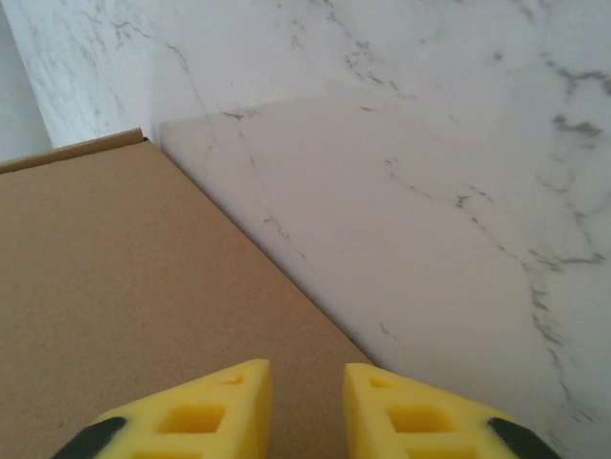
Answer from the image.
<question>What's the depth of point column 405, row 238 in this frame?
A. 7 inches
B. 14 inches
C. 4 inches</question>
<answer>C</answer>
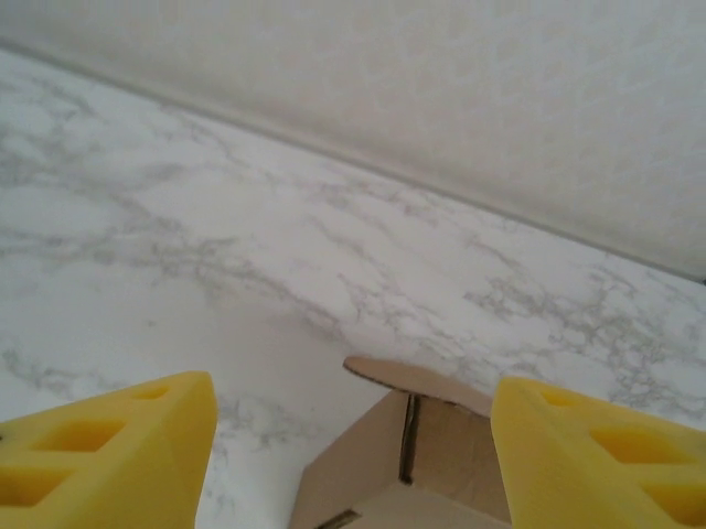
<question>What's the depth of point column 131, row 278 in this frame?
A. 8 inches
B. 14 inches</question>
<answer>B</answer>
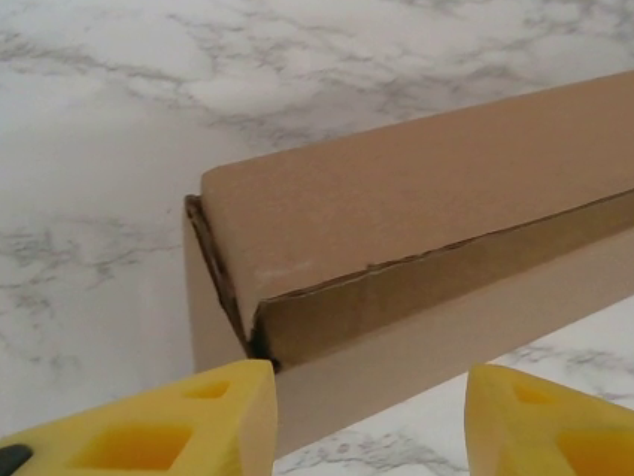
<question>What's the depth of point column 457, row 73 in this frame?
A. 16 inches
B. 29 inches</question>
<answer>A</answer>
